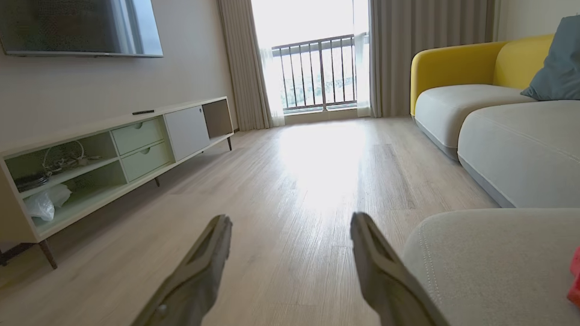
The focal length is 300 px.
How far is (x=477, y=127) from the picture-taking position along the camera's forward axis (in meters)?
1.297

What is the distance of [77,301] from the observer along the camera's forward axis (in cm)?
97.2

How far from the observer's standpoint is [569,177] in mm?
723

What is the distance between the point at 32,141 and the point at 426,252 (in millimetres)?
1515

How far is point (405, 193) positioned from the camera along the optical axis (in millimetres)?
1410

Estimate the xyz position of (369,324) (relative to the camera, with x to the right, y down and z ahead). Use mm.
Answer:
(199, 407, 737)

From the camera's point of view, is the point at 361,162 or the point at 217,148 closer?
the point at 361,162

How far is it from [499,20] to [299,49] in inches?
76.06

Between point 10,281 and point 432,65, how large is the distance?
114.55 inches

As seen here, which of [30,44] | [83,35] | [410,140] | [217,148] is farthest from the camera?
[217,148]

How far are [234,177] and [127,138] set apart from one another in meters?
0.682

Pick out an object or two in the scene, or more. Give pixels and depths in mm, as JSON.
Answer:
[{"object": "low TV stand", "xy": [84, 168], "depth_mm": 1340}, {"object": "yellow-backed sofa", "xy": [565, 144], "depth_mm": 781}]

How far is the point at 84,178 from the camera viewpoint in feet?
5.059

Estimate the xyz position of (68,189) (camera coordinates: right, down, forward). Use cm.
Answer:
(-101.9, 12.1, 135.4)

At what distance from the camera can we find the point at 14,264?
1.267 meters

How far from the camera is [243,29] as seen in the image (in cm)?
328.1

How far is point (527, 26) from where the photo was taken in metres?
2.306
